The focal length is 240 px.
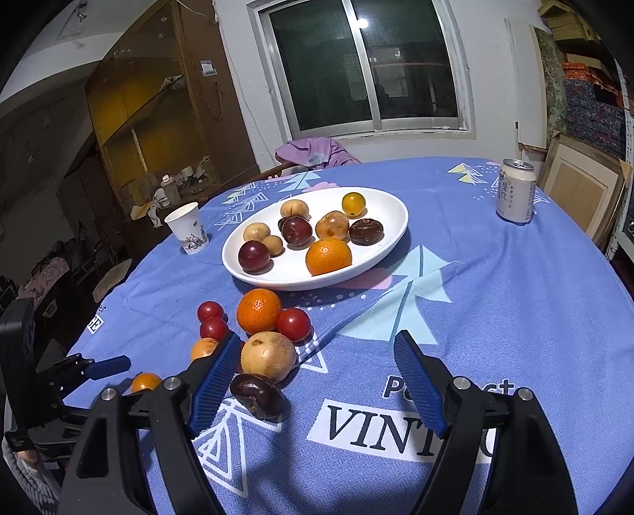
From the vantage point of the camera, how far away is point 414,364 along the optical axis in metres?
0.09

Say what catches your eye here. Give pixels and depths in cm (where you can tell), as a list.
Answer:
- purple cloth (313, 153): 110.2 cm
- white oval plate (277, 277)
- drink can (515, 192): 25.1 cm
- yellow fruit (268, 355): 16.9 cm
- dark fruit (256, 396): 14.4 cm

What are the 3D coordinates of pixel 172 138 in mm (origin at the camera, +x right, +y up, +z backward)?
(-1091, 979, -1379)

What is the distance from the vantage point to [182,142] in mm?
1389

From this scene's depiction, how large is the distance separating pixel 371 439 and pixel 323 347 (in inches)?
3.59

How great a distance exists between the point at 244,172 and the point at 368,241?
1309 millimetres

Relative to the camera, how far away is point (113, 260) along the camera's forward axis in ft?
4.91

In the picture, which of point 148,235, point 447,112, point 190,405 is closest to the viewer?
point 190,405

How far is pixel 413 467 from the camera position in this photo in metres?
0.11

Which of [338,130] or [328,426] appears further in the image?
[338,130]

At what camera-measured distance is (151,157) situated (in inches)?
58.51

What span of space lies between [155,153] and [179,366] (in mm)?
1999

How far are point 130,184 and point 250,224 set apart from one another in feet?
5.94

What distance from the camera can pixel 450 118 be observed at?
108.6cm

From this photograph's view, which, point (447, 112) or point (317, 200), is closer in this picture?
point (317, 200)

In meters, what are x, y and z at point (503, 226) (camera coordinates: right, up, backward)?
(0.272, 0.064, -0.279)

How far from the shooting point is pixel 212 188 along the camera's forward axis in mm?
1166

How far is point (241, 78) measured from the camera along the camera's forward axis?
1.12m
